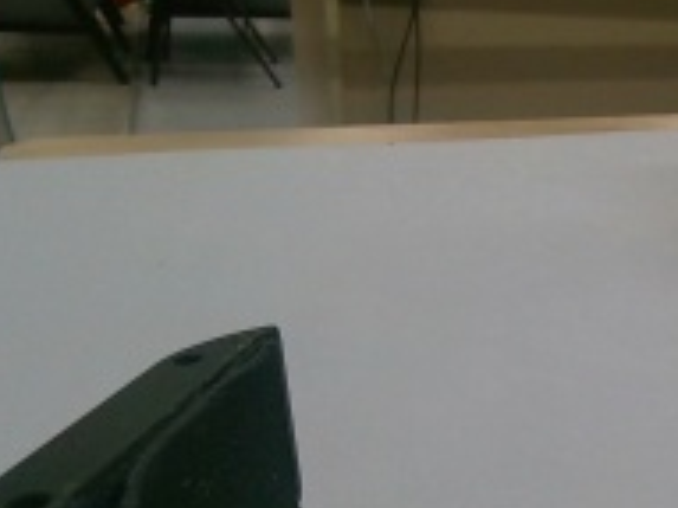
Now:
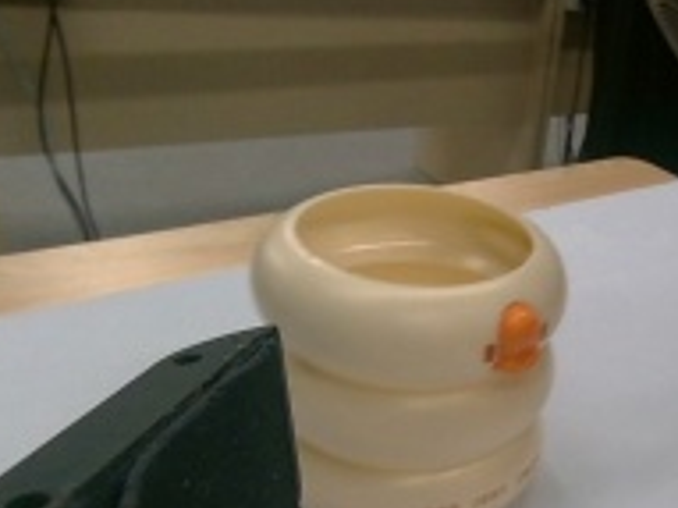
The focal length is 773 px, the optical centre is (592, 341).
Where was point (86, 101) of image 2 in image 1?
[429, 85]
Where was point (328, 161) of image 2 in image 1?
hidden
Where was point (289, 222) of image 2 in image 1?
out of view
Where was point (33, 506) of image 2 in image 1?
on the gripper
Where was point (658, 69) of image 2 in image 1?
out of view
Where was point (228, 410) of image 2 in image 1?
on the gripper
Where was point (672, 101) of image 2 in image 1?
out of view
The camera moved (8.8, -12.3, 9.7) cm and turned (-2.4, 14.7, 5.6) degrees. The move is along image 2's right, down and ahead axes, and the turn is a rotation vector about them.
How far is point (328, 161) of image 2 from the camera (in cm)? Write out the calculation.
Match in image 1: hidden, so can't triangulate
Estimated depth: about 232.4 cm
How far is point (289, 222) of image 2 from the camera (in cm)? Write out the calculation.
Match in image 1: out of view, so can't triangulate
Estimated depth: about 25.0 cm
